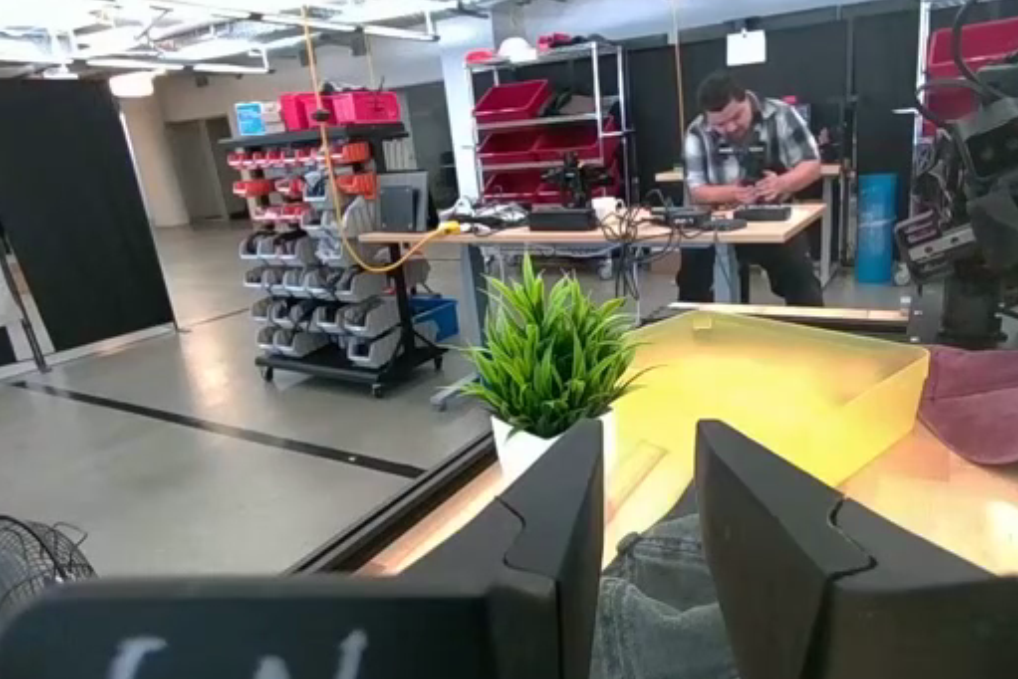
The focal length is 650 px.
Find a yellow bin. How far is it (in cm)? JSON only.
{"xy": [815, 387], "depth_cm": 62.3}
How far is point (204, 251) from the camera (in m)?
5.46
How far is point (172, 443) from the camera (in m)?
2.85
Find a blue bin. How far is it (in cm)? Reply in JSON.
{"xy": [877, 186], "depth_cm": 391.6}
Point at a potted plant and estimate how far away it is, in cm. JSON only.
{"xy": [554, 357], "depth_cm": 42.9}
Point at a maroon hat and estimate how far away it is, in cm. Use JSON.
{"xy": [1015, 405], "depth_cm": 48.6}
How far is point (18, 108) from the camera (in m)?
3.55
